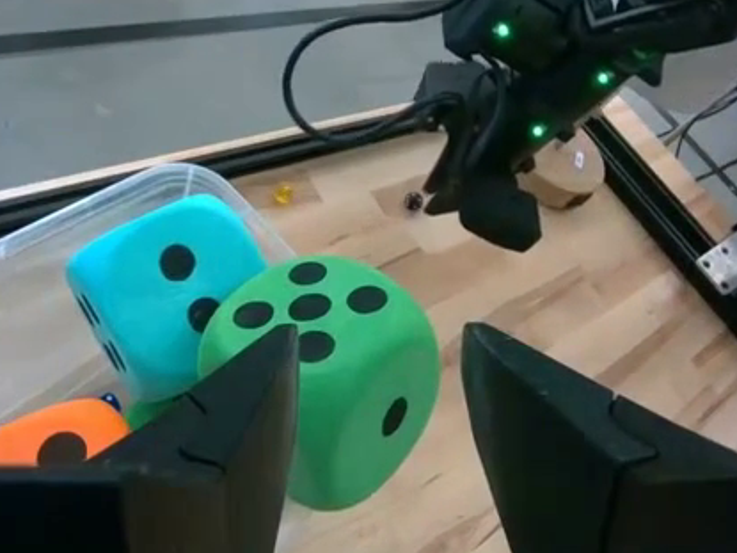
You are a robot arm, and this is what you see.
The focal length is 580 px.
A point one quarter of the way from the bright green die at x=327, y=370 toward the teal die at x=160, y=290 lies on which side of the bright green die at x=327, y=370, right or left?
left
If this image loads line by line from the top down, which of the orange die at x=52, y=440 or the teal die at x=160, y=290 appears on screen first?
the teal die
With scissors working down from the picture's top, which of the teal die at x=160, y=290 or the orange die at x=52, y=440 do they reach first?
the teal die
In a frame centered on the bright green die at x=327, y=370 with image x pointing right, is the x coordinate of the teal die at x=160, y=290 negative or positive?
negative
